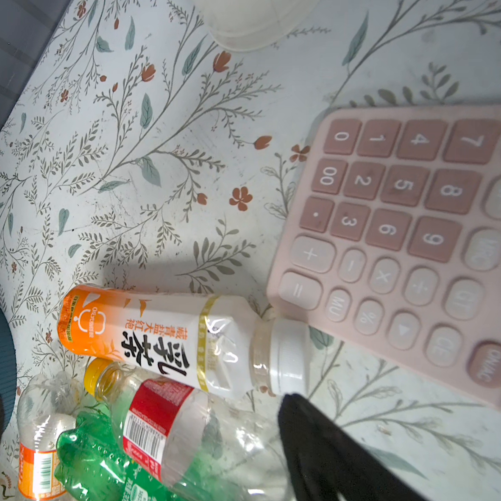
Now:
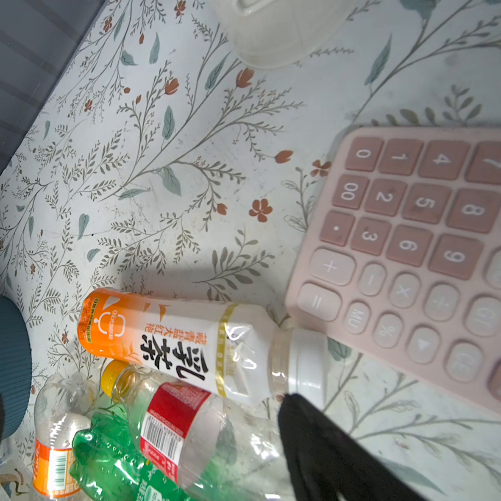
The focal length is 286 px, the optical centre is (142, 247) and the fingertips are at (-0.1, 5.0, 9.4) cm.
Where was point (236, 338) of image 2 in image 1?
[217, 331]
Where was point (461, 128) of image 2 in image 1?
[439, 107]
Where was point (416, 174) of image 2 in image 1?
[395, 156]
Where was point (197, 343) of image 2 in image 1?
[177, 338]
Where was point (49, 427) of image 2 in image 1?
[33, 430]
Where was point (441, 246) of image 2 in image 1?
[419, 229]
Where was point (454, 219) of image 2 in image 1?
[432, 201]
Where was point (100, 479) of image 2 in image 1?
[86, 479]
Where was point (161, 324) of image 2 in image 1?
[141, 319]
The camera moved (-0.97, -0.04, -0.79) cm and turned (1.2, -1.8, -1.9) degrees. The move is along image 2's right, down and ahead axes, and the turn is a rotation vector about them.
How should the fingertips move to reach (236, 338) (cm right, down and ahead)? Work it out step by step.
Match in image 1: (217, 331)
Lens distortion: small
With the camera's turn undone = (217, 331) rotated by (-1.2, 1.8, 1.9) degrees = (224, 341)
Shift in x = 224 - 236 = -12 px
Pixels from centre = 224 - 142 = 82 px
Depth = (focal length · move right - pixels from centre · move ahead) / shift = (286 · (-0.97) - 82 · (-0.79)) / (-12) = (-277.42 - (-64.78)) / (-12) = -212.64 / (-12) = 17.7 cm
Right of the camera ≈ 5.9 cm
Down from the camera ≈ 5.3 cm
Offset = (right, down, depth) - fingertips = (5.9, 5.3, 17.7) - (-0.1, 5.0, 9.4) = (6.0, 0.3, 8.3) cm
Between the fingers? no
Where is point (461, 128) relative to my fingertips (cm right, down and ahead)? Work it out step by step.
Match in image 1: (439, 107)
Lens distortion: small
With the camera's turn undone = (439, 107) rotated by (-1.2, 1.8, 1.9) degrees = (460, 120)
Shift in y = 120 - 128 = -8 px, too small to triangulate
Depth ≈ 14.3 cm
Right of the camera ≈ 16.1 cm
Down from the camera ≈ -5.6 cm
Offset = (right, down, depth) - fingertips = (16.1, -5.6, 14.3) - (-0.1, 5.0, 9.4) = (16.2, -10.6, 4.9) cm
Between the fingers? no
